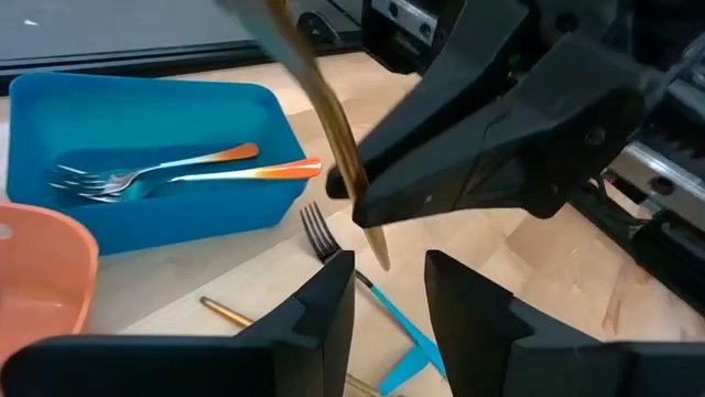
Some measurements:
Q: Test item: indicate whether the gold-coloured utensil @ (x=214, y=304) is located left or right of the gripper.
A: I'd say left.
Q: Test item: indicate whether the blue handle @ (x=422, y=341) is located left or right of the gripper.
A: I'd say right.
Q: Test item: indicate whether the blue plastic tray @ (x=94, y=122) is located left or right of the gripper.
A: I'd say left.
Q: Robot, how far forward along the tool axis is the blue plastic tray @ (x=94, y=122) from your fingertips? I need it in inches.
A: 7.7 in or so.
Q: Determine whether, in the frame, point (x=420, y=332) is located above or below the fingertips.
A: Point (x=420, y=332) appears below the fingertips in the frame.
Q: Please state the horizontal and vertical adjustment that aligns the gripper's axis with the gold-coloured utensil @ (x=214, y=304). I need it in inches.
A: Shift 4.4 in left and 4.0 in down.
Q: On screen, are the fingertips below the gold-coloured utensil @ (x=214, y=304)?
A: No.
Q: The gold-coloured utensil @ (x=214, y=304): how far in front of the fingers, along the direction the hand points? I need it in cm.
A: That'd be 11.9 cm.
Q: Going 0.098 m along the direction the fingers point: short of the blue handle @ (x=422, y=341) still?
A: Yes
